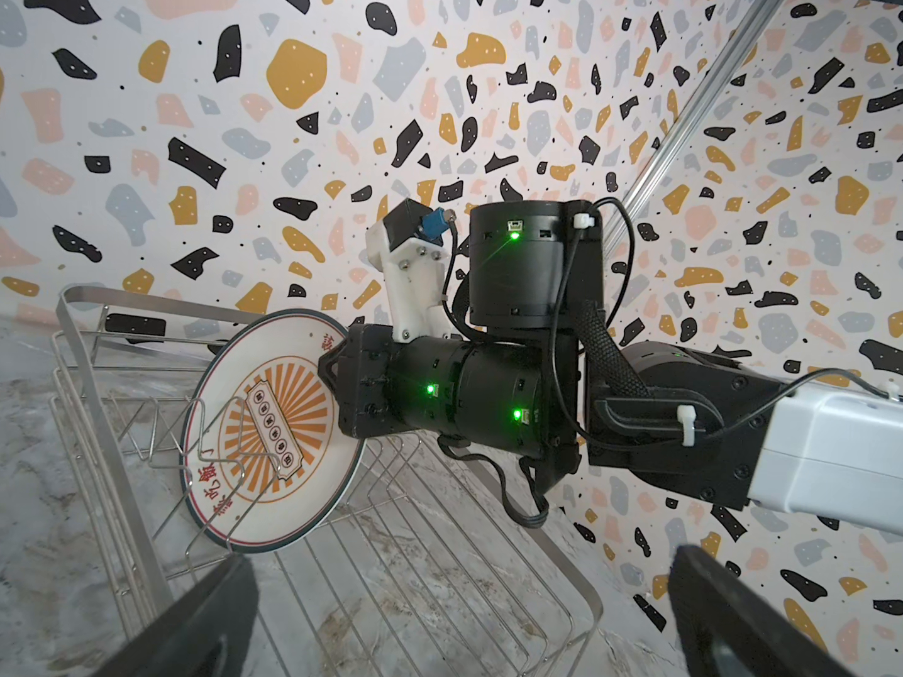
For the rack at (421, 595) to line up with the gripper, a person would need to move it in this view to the right.
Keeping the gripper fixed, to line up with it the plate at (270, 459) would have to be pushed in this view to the right.
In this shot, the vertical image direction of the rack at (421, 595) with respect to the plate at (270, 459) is down.
